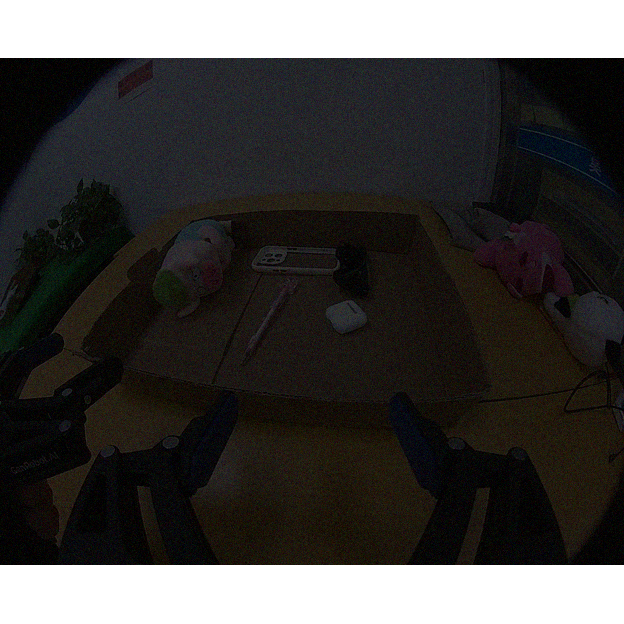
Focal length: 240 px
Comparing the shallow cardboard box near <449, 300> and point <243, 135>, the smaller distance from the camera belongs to the shallow cardboard box near <449, 300>.
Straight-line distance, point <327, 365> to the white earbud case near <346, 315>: 0.07 m.
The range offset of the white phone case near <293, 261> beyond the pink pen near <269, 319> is 0.10 m.
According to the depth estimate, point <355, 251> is 0.40 m from the camera.
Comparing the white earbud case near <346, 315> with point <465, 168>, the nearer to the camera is the white earbud case near <346, 315>.
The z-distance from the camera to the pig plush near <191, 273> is 0.29 m.
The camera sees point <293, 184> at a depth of 0.78 m.
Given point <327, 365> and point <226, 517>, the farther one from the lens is point <327, 365>.
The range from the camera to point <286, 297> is 0.35 m.
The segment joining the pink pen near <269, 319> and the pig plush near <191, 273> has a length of 0.13 m.
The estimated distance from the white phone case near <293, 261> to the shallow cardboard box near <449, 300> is 0.27 m.
